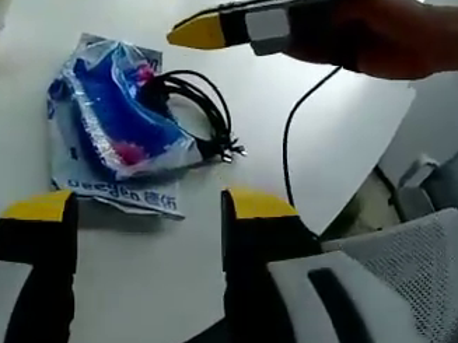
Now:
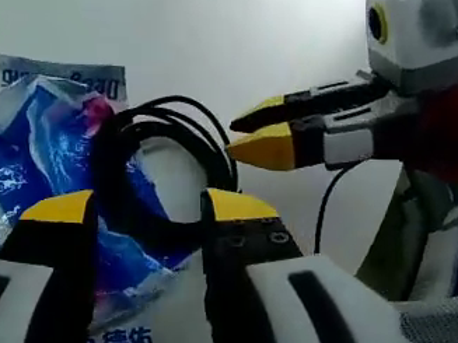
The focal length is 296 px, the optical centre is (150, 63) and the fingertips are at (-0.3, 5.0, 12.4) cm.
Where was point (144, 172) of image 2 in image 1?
[172, 113]
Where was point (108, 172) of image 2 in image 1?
[153, 106]
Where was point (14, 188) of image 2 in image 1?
[101, 103]
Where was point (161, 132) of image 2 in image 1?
[182, 93]
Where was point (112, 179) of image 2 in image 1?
[155, 107]
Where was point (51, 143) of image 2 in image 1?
[121, 82]
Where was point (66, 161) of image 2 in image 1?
[128, 93]
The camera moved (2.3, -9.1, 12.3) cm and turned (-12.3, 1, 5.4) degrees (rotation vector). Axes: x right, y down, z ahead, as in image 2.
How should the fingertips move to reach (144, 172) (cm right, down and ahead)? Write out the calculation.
Same point in image 1: (172, 113)
Lens distortion: small
With the camera's turn undone = (172, 113) rotated by (12.3, -1, -5.4) degrees = (168, 47)
Parallax in y = 47 − 172 = -125 px
Pixels from centre = 47 − 63 = -16 px
Depth = (focal length × move down − pixels from centre × move ahead) / parallax = (296 × (-9.1) − (-16) × 12.3) / (-125) = (-2693.6 − (-196.8)) / (-125) = -2496.8 / (-125) = 20.0 cm
Right of the camera ≈ -0.4 cm
Down from the camera ≈ 7.7 cm
From the fingertips = (right, down, depth) − fingertips = (-0.4, 7.7, 20.0) − (-0.3, 5.0, 12.4) = (-0.1, 2.7, 7.6) cm
Between the fingers? no
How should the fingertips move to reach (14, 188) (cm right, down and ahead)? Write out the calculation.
Same point in image 1: (101, 103)
Lens distortion: too large to triangulate
Depth by eye ≈ 13.8 cm
Right of the camera ≈ -7.3 cm
Down from the camera ≈ 6.8 cm
From the fingertips = (right, down, depth) − fingertips = (-7.3, 6.8, 13.8) − (-0.3, 5.0, 12.4) = (-7.0, 1.8, 1.4) cm
Between the fingers? no
